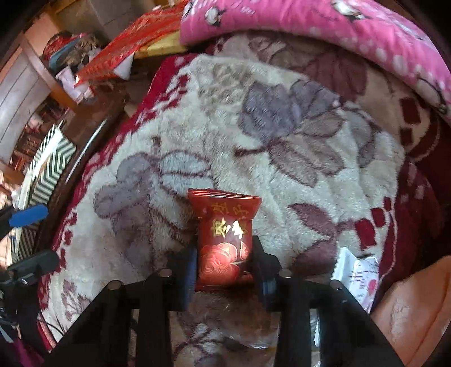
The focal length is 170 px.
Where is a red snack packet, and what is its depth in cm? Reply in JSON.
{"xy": [224, 240], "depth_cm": 10.2}
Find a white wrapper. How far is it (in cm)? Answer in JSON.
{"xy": [356, 271], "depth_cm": 7.5}
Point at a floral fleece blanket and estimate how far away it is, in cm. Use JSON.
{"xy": [282, 175], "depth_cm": 14.3}
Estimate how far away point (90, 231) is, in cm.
15.3
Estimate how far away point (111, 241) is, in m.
0.14
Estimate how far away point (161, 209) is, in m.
0.14
